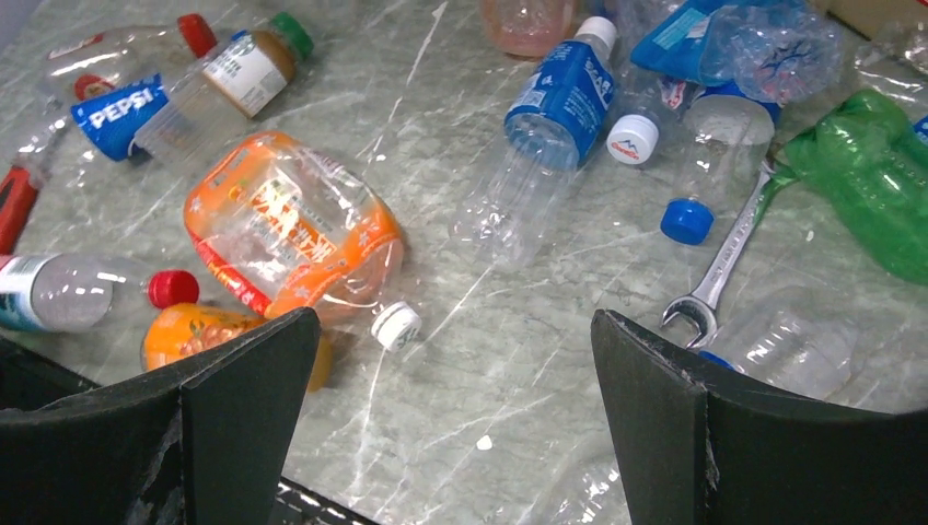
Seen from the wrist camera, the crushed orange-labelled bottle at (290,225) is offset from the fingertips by 12.6 cm to the left.
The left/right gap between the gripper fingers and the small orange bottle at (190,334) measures 18.0 cm to the left.
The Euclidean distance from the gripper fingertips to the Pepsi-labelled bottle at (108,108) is 43.3 cm.
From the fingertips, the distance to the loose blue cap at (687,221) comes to 22.0 cm.
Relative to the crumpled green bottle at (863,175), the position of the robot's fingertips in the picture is lower.
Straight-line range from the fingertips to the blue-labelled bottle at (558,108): 21.8 cm.
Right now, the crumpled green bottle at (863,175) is 28.7 cm from the gripper tips.
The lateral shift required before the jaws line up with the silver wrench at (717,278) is 17.1 cm to the right.
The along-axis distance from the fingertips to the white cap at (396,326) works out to 8.1 cm.
